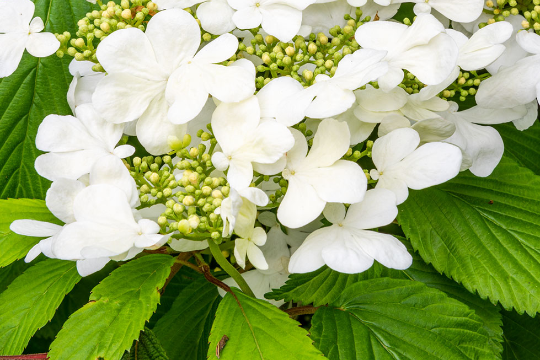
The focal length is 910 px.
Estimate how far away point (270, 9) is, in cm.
23.9
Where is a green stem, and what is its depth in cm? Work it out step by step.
Location: (229, 268)
Edge pixels: (207, 240), (253, 297)
Apparent size = sqrt((253 - 207)**2 + (297 - 240)**2) = 73 px
Physical size ~ 2.0 cm
Depth = focal length * physical size / apparent size = 910 * 2.0 / 73 = 24.9 cm
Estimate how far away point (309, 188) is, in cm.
22.4
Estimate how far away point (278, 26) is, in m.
0.235
